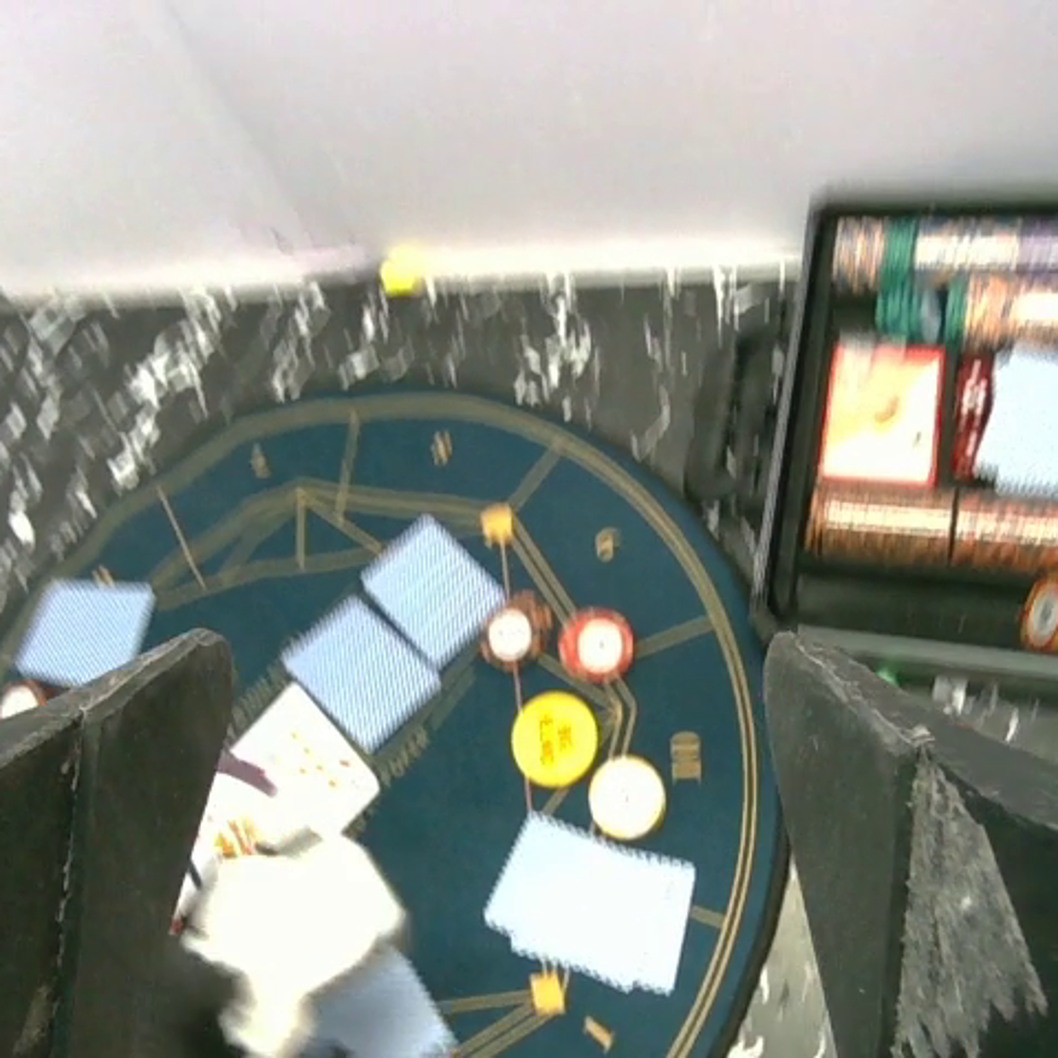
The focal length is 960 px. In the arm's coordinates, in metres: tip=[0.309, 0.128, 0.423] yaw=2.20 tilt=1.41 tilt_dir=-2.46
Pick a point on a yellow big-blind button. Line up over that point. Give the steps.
Yellow big-blind button: at (556, 728)
Where the gripper would land: (744, 957)
Gap right in the image ≈ -0.093 m
Gap up in the image ≈ 0.127 m
Image right, in the arm's axes = (cos(yaw), sin(yaw)) = (cos(2.20), sin(2.20)) = (-0.589, 0.808)
Image up, in the arm's axes = (-sin(yaw), cos(yaw)) = (-0.808, -0.589)
Move = gap right * image right + gap up * image up = -0.093 * (-0.589, 0.808) + 0.127 * (-0.808, -0.589) = (-0.048, -0.150) m
Target = tip + move = (0.309, 0.128) + (-0.048, -0.150) = (0.261, -0.022) m
Distance to move = sqrt((-0.048)^2 + (-0.150)^2) = 0.157 m
Lined up before the move (within 0.02 m)? 0.157 >= 0.02, so no
